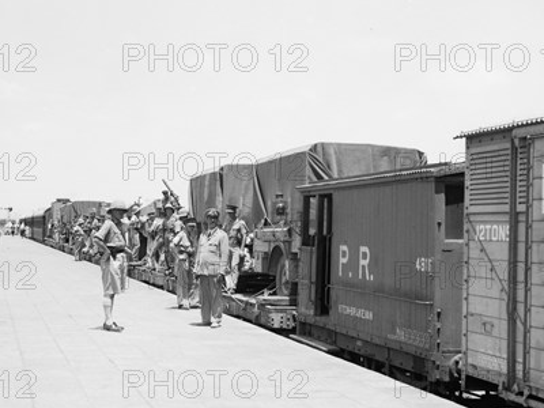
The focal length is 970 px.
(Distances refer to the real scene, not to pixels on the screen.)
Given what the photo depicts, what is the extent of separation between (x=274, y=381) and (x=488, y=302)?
8.78ft

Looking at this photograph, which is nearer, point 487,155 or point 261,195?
point 487,155

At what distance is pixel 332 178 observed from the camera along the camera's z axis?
15625mm

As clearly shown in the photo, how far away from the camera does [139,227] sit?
107ft

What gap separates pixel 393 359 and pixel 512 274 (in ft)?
10.3

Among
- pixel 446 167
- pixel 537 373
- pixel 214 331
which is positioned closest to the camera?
pixel 537 373

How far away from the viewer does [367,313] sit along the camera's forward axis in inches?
510

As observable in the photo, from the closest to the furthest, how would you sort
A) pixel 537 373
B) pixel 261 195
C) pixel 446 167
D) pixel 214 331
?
1. pixel 537 373
2. pixel 446 167
3. pixel 214 331
4. pixel 261 195

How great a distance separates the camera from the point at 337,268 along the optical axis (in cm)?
1417

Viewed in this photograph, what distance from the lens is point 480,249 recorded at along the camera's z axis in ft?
33.0

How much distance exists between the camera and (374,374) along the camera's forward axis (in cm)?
1169

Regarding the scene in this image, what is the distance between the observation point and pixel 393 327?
1211 centimetres

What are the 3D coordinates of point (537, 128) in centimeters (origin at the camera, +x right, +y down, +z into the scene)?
(242, -69, 893)

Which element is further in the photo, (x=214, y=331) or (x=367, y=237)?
(x=214, y=331)

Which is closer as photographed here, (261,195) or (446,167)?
(446,167)

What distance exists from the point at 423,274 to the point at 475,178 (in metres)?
1.64

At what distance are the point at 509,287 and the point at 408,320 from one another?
239 cm

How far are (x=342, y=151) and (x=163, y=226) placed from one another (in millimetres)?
9954

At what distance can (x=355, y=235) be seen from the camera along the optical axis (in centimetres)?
1337

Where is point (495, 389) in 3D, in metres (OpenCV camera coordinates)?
(2.30, 1.91, 10.02)

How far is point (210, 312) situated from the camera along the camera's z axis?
1679cm

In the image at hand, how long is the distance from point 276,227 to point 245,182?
2.88 m

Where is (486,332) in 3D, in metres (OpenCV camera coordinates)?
(2.18, 1.31, 9.92)
